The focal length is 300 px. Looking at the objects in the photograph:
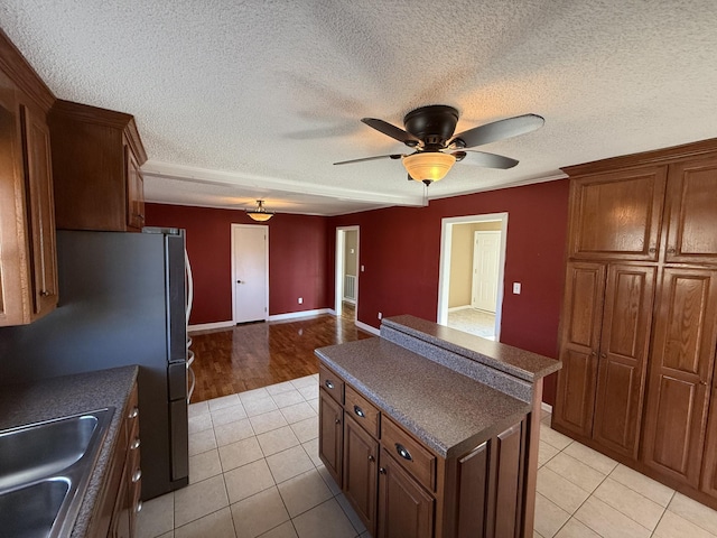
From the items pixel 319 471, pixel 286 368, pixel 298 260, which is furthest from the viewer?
pixel 298 260

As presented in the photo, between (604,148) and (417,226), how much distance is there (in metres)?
2.65

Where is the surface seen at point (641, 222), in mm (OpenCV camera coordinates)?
(2013, -331, 2113)

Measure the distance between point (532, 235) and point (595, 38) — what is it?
2364 millimetres

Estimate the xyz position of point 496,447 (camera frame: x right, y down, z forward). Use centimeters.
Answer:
(59, 77, 127)

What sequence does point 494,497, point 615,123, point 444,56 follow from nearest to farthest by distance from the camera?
point 444,56, point 494,497, point 615,123

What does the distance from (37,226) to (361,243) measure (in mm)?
4741

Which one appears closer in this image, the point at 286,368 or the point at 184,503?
the point at 184,503

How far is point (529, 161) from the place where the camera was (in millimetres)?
2363

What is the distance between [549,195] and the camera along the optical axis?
114 inches

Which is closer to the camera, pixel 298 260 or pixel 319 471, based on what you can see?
pixel 319 471

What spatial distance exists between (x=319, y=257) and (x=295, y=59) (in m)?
5.72

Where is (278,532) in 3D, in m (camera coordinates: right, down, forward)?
(-0.45, 1.49, 1.67)

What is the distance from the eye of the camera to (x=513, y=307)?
3.26 metres

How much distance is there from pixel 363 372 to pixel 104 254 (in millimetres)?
1598

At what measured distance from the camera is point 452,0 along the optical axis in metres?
0.84

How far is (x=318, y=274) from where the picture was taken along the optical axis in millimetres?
6785

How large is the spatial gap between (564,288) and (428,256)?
2.01 metres

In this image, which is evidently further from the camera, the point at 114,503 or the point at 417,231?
the point at 417,231

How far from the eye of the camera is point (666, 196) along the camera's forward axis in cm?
201

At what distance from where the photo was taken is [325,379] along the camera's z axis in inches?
76.7

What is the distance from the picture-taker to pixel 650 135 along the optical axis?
1.76 m

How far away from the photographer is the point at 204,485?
1.99 meters
